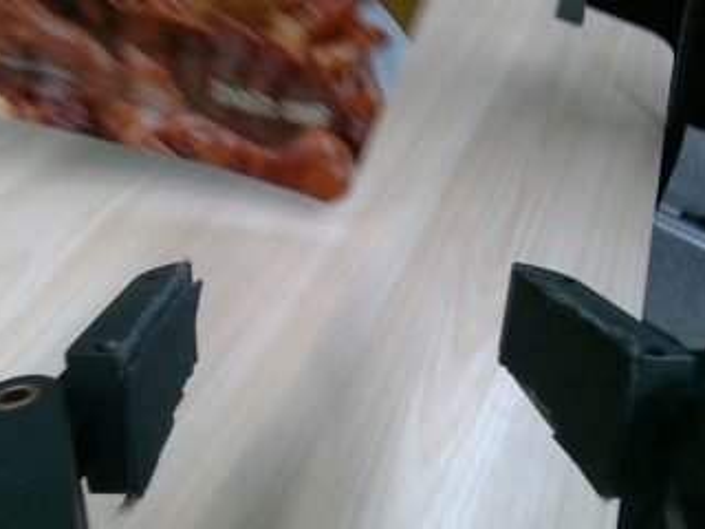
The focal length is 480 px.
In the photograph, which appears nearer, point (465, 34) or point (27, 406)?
point (27, 406)

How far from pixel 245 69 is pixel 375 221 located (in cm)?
8.9

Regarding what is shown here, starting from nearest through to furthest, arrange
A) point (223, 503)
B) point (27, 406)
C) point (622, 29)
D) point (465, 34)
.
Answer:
point (27, 406) < point (223, 503) < point (465, 34) < point (622, 29)

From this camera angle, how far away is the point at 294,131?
18.7 centimetres

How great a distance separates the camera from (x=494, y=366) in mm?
197

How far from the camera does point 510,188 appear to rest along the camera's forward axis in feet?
0.847

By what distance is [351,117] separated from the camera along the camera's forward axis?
0.615ft

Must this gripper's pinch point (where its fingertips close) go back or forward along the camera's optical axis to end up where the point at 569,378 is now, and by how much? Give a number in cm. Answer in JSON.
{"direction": "back", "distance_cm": 2.8}

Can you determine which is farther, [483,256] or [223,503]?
[483,256]

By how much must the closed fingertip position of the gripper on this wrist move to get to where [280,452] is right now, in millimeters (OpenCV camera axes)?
(-24, 57, 45)

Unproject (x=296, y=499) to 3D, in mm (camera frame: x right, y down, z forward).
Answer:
(-18, 75, 152)

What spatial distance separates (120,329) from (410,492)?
126 millimetres

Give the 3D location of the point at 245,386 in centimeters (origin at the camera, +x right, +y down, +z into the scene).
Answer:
(-3.8, 4.4, 16.7)

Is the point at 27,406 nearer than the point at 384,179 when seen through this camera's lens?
Yes

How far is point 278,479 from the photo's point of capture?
0.153 m

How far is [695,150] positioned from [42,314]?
65.67 inches

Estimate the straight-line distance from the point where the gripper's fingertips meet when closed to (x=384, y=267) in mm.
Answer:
99

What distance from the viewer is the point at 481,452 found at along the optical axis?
0.574 ft

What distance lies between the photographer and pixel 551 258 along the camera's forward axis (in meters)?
0.237

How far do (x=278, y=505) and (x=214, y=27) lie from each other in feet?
0.533

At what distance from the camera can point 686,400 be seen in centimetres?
7.2

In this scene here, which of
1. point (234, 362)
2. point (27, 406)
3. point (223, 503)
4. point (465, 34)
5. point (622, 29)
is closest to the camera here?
point (27, 406)

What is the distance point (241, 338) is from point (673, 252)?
1255 millimetres

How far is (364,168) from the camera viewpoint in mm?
243

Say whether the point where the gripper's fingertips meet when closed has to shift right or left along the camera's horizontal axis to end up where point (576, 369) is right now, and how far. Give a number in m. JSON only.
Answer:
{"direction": "right", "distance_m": 0.037}

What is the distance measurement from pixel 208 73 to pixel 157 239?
69 mm

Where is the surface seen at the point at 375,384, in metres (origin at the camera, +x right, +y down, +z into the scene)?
(0.008, 0.045, 0.180)
